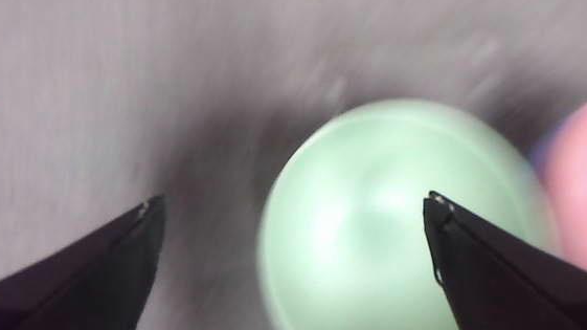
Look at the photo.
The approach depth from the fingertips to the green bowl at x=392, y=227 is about 15 cm.
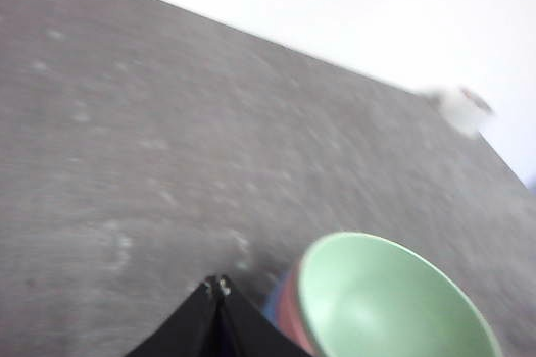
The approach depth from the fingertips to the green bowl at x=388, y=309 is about 22 cm.
